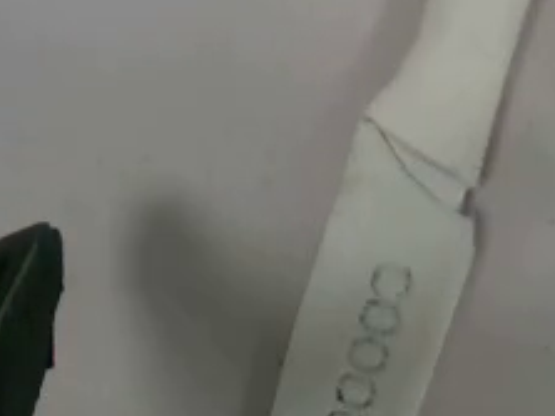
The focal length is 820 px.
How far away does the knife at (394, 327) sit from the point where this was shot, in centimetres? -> 15.4cm
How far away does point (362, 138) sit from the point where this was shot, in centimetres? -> 15.5cm
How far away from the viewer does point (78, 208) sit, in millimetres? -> 181mm
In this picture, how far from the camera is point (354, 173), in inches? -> 6.1in
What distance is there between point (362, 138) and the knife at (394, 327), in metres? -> 0.036m
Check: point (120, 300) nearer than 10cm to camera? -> No
